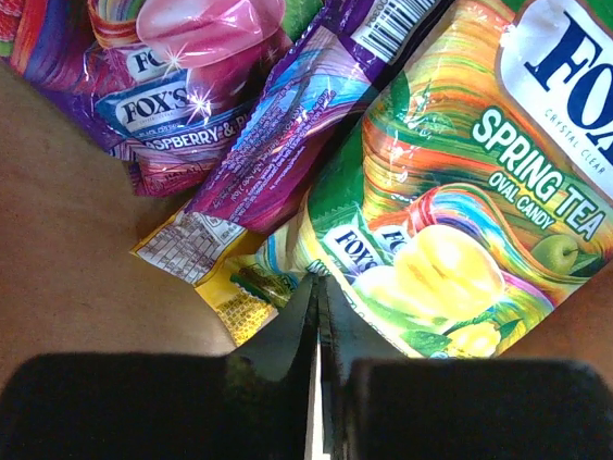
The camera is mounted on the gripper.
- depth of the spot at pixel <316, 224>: 4.9 inches.
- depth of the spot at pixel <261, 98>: 5.3 inches.
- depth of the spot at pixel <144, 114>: 5.8 inches.
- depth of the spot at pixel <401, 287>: 4.9 inches.
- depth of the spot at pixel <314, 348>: 3.5 inches.
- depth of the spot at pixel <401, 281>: 4.9 inches.
